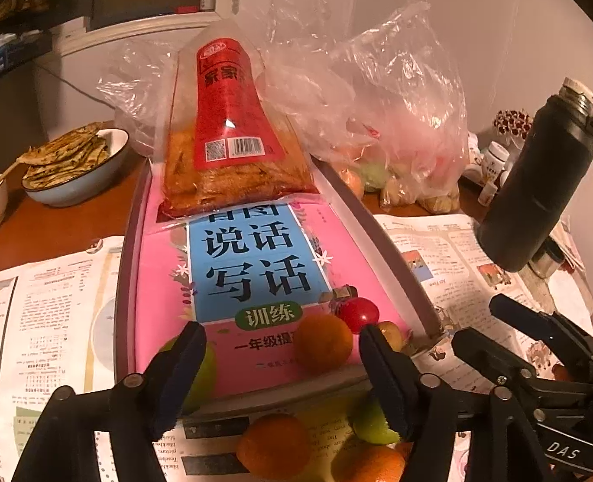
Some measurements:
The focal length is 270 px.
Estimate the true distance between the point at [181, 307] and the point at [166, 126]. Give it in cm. 21.1
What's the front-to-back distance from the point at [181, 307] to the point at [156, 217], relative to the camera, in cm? 6.6
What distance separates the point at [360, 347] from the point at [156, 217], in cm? 23.9
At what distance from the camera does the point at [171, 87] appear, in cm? 27.1
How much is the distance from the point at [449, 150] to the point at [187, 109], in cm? 31.4
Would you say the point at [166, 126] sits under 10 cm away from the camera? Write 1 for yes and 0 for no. 0
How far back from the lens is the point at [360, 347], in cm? 11.2
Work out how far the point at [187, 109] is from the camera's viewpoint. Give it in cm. 26.1
